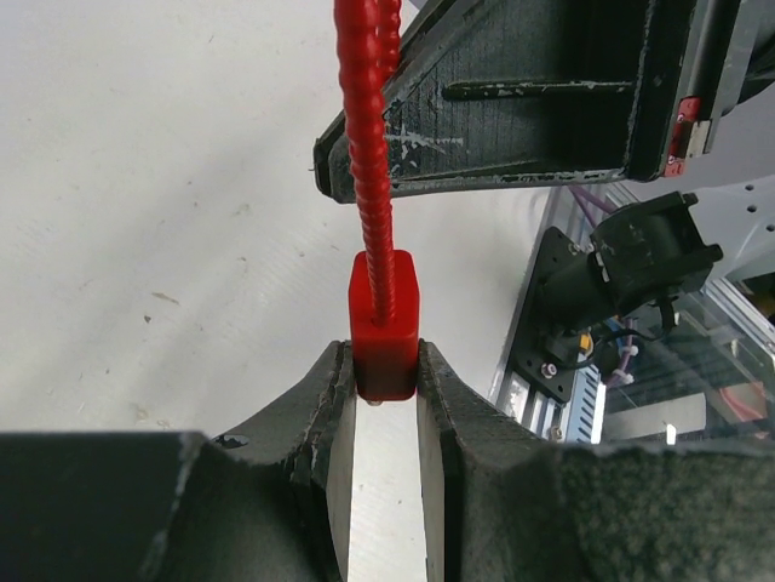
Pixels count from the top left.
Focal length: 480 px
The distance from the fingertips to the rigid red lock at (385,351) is 2 cm.
